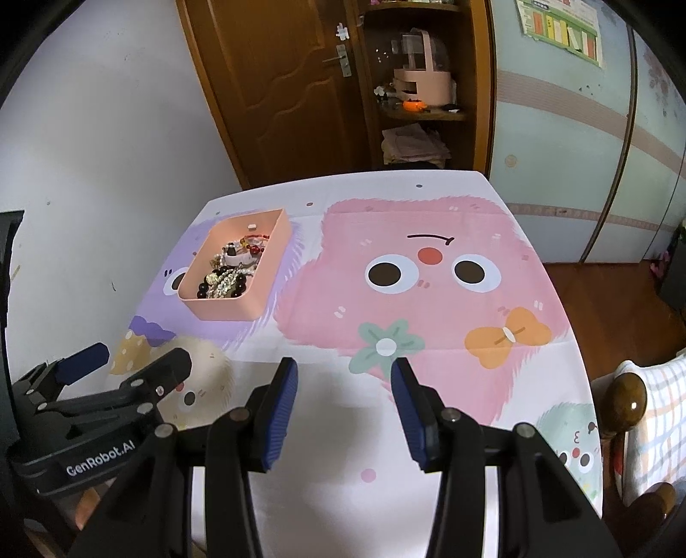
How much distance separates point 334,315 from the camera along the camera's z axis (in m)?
0.302

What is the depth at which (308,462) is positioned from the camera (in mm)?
201

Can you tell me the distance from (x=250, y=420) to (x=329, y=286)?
0.265m

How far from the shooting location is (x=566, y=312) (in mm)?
908

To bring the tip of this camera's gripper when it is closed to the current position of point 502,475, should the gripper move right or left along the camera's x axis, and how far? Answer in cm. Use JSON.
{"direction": "right", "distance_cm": 4.7}

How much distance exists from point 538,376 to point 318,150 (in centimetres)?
153.5

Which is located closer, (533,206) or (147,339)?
(147,339)

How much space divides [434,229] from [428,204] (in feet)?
0.236

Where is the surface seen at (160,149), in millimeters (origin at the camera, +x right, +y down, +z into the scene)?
(-807, -643, 806)

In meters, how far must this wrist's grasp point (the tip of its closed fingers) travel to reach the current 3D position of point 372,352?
0.139

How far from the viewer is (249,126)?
4.045 feet

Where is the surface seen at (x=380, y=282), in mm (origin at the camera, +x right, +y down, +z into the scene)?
(44, -16, 322)

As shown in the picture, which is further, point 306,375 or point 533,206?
point 533,206

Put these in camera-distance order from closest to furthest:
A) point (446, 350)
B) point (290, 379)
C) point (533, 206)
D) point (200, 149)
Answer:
point (290, 379), point (446, 350), point (533, 206), point (200, 149)

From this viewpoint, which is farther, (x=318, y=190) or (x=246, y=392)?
(x=318, y=190)

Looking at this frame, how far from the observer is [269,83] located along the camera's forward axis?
1.030m

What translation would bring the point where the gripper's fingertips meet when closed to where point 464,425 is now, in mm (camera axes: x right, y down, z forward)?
(37, 4, -61)

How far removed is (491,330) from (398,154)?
3.302 feet

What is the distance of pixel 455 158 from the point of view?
913mm

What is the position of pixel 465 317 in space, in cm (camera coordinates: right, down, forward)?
(13.5, 2.4, 27.0)

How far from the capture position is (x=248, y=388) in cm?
25.6

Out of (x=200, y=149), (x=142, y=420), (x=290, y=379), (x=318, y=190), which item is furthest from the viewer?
(x=200, y=149)

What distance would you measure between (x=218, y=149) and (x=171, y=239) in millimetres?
677

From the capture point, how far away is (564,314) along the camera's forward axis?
0.241 meters

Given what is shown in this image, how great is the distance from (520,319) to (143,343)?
0.526 m

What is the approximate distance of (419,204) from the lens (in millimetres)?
420

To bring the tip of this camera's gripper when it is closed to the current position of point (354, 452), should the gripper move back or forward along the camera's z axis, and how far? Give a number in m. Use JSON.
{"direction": "forward", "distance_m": 0.072}
